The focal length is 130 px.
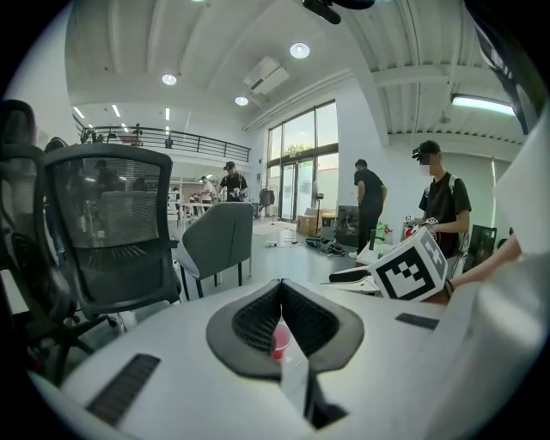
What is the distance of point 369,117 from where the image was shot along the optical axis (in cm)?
235.3

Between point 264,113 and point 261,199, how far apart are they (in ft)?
11.18

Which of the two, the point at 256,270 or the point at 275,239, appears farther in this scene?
the point at 275,239

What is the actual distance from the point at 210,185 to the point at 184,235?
360.1 cm

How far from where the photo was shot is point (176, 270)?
1164 mm

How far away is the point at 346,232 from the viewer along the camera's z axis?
8.598 ft

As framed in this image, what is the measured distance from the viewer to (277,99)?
3751 millimetres

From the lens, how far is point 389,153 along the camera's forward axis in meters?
2.23

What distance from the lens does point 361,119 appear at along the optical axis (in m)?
2.51

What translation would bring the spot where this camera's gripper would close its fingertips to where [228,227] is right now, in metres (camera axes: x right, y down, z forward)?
(-0.255, -0.003, 0.523)

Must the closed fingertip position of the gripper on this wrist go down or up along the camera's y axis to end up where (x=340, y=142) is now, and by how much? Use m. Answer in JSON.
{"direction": "up", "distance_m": 2.100}

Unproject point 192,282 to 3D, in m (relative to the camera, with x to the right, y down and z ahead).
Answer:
(-0.815, 0.632, 1.054)

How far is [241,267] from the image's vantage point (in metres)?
0.92

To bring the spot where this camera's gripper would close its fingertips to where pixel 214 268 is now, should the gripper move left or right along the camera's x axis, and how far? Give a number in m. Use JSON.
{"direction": "left", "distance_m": 0.345}

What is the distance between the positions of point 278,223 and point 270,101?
15.319ft

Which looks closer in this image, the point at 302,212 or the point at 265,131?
the point at 302,212

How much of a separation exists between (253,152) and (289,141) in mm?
1782

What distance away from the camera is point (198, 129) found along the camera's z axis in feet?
12.56

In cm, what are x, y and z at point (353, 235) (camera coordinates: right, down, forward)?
(162.7, 37.3, 250.2)

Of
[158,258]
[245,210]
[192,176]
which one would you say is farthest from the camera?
[192,176]

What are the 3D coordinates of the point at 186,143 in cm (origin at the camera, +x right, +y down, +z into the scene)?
(-325.1, -267.2, 370.7)

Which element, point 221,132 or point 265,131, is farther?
point 265,131

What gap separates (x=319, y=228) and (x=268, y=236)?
1.45m

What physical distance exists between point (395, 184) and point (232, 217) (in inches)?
133.04

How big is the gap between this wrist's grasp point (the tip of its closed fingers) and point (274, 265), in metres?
1.59

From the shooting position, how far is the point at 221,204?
1.809 ft

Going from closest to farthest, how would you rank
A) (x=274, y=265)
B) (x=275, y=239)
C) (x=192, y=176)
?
(x=274, y=265) → (x=275, y=239) → (x=192, y=176)
